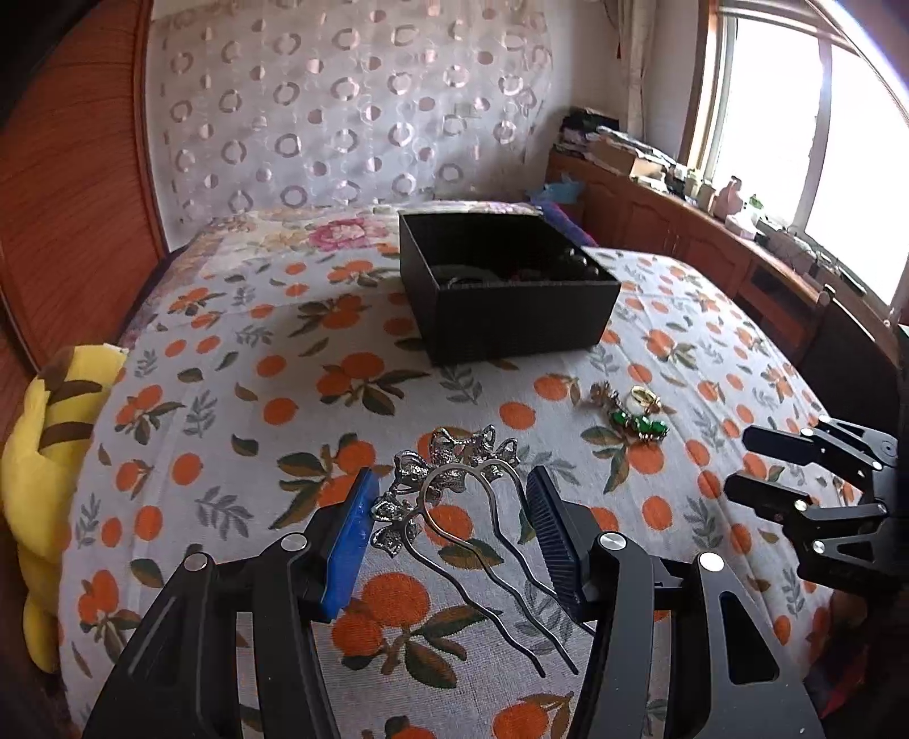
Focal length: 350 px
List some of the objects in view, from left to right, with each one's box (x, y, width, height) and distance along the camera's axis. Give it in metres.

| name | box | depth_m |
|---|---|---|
| black box | [399, 213, 221, 152] | 0.198 |
| wooden cabinet | [582, 182, 42, 64] | 1.593 |
| cardboard box | [589, 139, 75, 40] | 1.341 |
| green gemstone jewelry | [590, 382, 79, 60] | 0.192 |
| wooden cabinet | [616, 183, 62, 72] | 1.365 |
| gold ring | [631, 385, 31, 29] | 0.210 |
| wooden cabinet | [673, 218, 79, 78] | 1.048 |

